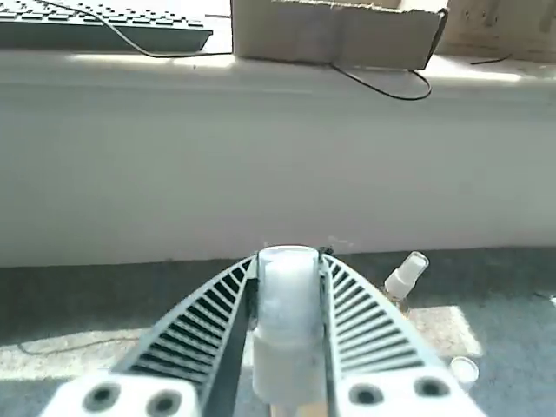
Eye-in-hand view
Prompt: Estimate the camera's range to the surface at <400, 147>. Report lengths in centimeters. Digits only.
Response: 47.6

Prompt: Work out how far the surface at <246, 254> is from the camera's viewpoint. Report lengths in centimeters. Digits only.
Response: 54.0

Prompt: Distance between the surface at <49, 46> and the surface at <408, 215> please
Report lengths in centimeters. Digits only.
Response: 45.7

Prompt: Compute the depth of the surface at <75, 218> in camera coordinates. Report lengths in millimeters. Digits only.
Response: 468

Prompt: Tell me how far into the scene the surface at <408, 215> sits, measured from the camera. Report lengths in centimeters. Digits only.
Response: 54.4

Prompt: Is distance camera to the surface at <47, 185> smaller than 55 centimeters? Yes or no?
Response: yes

